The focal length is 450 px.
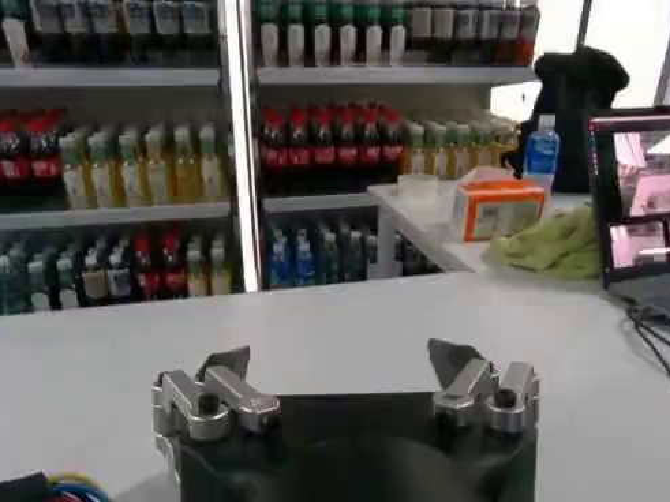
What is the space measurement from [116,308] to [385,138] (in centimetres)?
99.9

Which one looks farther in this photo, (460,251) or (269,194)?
(269,194)

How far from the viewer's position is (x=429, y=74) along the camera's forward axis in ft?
4.375

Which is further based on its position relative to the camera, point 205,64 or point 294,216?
point 294,216

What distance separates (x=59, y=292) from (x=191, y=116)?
701mm

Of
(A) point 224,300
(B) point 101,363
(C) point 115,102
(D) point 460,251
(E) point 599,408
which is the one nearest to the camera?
(E) point 599,408

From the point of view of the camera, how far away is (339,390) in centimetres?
42.1

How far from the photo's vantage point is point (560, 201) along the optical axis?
3.531 feet

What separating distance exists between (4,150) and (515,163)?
1353 mm

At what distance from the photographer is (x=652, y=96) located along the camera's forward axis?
2.196 m

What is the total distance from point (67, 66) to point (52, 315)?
89.4 cm

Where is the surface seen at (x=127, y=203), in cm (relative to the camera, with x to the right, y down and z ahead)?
(-58.0, -13.1, 125.3)

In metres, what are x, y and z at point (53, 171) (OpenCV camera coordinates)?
(-0.750, -0.212, 1.190)

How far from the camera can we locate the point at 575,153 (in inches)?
44.40

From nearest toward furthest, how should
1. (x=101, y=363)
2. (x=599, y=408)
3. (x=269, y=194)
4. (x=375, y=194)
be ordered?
(x=599, y=408)
(x=101, y=363)
(x=375, y=194)
(x=269, y=194)

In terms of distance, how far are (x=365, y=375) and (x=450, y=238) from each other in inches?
18.06

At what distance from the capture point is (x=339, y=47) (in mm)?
1286

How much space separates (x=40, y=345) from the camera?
0.484 meters

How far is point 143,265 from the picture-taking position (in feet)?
4.268

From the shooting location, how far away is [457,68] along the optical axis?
4.396ft

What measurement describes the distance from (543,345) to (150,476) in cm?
40.8

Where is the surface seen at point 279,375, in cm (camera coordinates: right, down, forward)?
(-5.5, 12.2, 44.0)
